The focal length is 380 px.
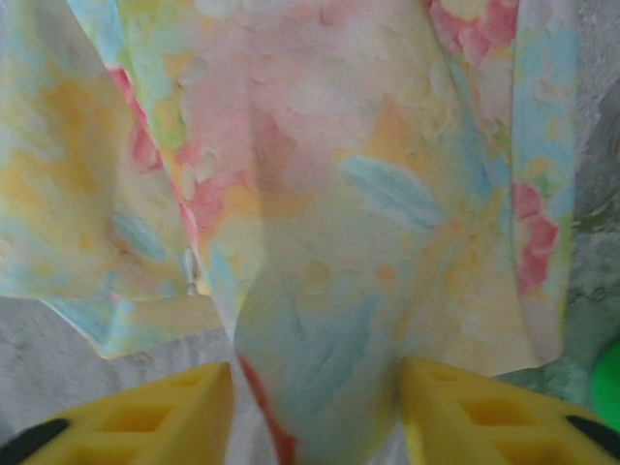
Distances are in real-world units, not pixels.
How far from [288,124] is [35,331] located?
7.78 inches

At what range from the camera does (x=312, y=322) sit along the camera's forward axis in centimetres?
7.7

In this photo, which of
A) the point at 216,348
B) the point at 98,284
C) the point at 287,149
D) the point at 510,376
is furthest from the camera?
the point at 510,376

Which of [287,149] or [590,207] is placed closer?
[287,149]

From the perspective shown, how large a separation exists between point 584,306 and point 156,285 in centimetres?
25.1

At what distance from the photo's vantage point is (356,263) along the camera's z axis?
7.9 cm

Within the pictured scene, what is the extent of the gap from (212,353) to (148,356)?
0.035 meters

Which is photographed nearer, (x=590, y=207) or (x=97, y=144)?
(x=97, y=144)

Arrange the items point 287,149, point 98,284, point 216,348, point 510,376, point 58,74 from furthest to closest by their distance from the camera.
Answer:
point 510,376 > point 216,348 > point 98,284 > point 58,74 > point 287,149

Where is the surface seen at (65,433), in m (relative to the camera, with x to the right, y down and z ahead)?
(-0.040, 0.032, 0.060)

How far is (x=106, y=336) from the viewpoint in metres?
0.195

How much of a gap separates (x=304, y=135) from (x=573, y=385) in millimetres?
272

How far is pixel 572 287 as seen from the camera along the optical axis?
0.739ft

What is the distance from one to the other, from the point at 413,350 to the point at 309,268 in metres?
0.037

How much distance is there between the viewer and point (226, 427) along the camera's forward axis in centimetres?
9.1

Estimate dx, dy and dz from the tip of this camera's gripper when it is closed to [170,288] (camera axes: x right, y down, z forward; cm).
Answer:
(-7.4, -0.7, 10.2)

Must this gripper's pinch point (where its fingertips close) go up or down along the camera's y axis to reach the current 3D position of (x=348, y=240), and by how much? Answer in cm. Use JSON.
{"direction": "up", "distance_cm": 3.4}

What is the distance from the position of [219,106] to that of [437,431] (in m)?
0.075

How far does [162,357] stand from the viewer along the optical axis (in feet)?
0.680

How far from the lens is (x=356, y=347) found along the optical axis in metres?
0.081

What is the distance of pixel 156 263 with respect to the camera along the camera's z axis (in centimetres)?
19.1

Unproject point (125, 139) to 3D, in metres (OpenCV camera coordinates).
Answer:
(-0.085, -0.042, 0.171)

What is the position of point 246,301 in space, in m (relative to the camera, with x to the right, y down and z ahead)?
(-0.013, 0.014, 0.075)

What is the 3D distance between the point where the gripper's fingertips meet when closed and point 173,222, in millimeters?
122

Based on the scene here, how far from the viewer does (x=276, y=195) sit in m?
0.074

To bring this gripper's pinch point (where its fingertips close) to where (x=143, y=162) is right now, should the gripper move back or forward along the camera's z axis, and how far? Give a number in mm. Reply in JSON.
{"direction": "forward", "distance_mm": 82}

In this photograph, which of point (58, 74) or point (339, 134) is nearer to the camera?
point (339, 134)
